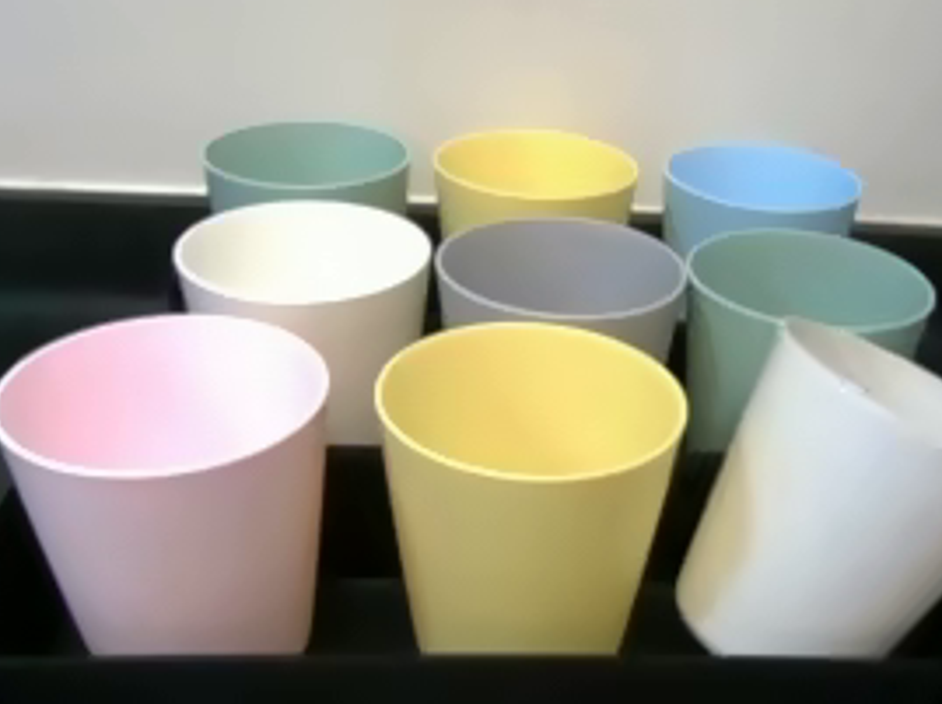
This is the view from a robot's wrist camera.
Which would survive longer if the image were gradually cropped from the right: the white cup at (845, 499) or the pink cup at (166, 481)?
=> the pink cup
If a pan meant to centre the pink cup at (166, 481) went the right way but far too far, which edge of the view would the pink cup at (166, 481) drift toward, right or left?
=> right
